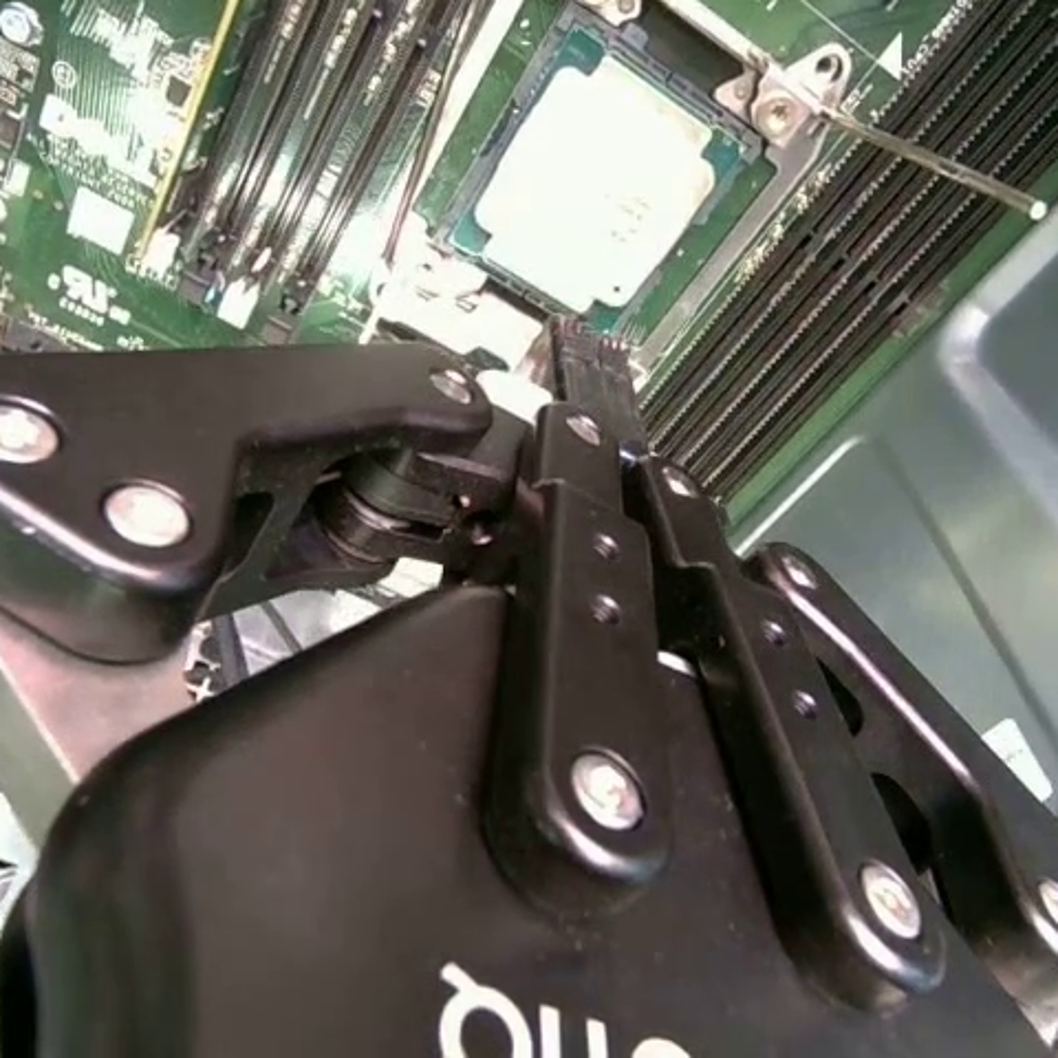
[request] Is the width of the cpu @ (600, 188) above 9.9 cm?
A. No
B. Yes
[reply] A
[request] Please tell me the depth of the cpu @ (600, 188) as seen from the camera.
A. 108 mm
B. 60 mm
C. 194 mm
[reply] C
